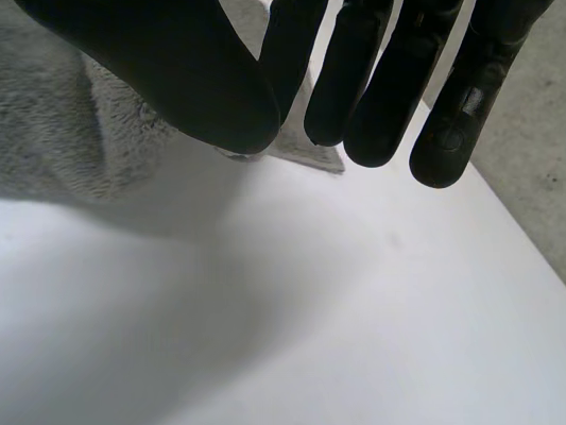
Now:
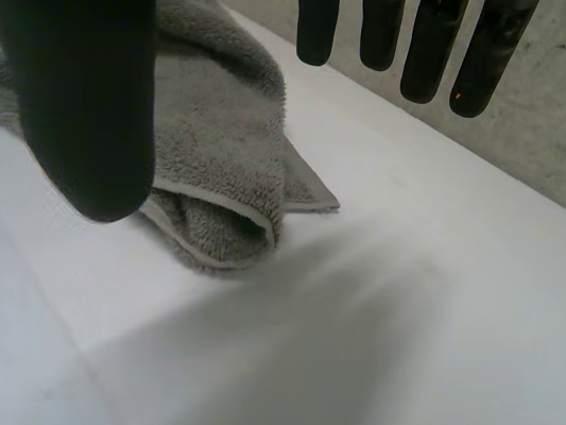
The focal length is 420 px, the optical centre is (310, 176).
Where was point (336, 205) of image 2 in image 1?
[341, 169]
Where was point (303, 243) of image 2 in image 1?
[307, 191]
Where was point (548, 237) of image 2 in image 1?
[496, 247]
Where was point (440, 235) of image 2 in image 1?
[410, 217]
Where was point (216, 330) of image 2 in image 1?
[236, 231]
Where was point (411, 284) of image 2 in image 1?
[375, 246]
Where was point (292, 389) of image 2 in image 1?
[275, 284]
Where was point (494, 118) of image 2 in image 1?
[496, 136]
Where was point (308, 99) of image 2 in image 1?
hidden
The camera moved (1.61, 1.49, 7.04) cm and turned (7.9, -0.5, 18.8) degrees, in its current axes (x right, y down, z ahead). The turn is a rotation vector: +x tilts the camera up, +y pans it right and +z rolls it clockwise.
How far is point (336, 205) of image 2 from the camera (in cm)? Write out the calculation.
Match in image 1: (341, 169)
Lens distortion: small
With the camera's turn undone = (341, 169) rotated by (-7.9, 0.5, -18.8) degrees = (350, 216)
Parallax in x = 350 - 336 = 14 px
Pixels from centre = 350 - 310 = 40 px
Depth = (focal length * move right - pixels from centre * move ahead) / parallax = (420 * 1.61 - 40 * 7.04) / 14 = (676.2 - 281.6) / 14 = 394.6 / 14 = 28.2 cm
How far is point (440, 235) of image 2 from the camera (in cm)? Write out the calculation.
Match in image 1: (410, 217)
Lens distortion: small
With the camera's turn undone = (410, 217) rotated by (-7.9, 0.5, -18.8) degrees = (433, 240)
Parallax in x = 433 - 440 = -7 px, too small to triangulate
Depth ≈ 32.0 cm
